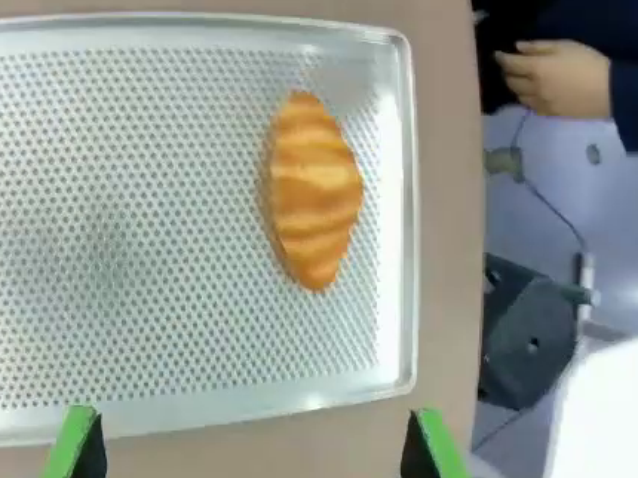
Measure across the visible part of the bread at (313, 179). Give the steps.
Physical size ≈ 13.3 cm
Edges: (299, 284), (324, 105)
Size in pixels = sqrt((324 - 299)^2 + (284 - 105)^2) = 181 px
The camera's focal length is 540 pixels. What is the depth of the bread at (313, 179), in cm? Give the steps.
Distance from the camera = focal length * physical size / size in pixels = 540 * 13.3 / 181 = 39.7 cm
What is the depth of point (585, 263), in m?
1.627
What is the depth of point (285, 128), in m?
0.372
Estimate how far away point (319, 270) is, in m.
0.387
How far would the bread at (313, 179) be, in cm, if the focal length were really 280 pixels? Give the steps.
Distance from the camera = focal length * physical size / size in pixels = 280 * 13.3 / 181 = 20.6 cm
